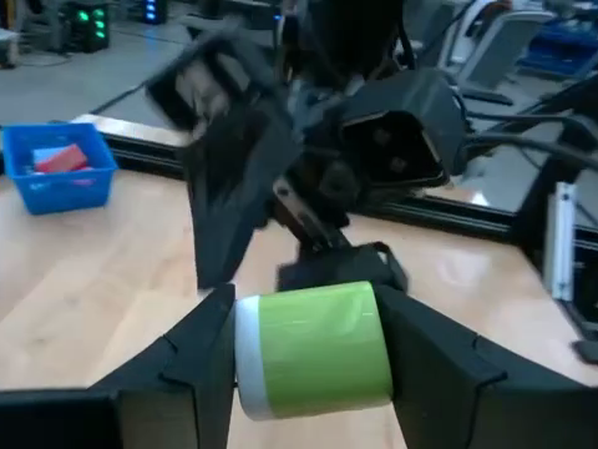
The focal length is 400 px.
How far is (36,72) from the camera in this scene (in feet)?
10.96

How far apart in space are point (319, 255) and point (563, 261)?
43.5 cm

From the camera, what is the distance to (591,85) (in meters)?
0.48

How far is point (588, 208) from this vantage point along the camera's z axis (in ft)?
9.15

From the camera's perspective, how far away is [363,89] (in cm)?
21.0

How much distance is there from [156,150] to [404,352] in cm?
59.7

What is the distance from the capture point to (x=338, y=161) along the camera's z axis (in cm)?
21.1

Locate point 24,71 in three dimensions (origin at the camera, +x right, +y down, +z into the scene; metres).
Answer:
(-2.389, -1.329, 3.310)

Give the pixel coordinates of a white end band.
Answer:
[253, 358]

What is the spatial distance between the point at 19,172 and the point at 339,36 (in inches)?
16.91

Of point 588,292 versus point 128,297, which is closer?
point 128,297

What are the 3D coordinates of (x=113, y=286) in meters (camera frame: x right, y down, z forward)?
(-0.182, 0.061, 0.381)

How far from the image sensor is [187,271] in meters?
0.42

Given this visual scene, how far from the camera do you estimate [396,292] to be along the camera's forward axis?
101 millimetres

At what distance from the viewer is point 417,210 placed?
600 mm

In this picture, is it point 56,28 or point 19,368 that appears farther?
point 56,28

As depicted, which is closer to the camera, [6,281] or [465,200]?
[6,281]

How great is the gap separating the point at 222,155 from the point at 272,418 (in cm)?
11.8
